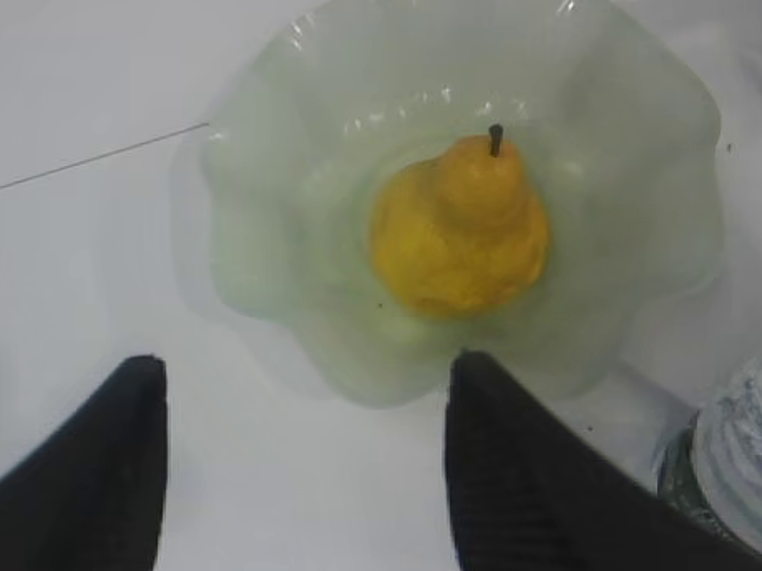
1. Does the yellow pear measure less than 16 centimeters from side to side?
Yes
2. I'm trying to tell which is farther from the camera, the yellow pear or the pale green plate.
The pale green plate, I'd say.
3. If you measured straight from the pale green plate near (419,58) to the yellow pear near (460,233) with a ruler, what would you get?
12.9 centimeters or so.
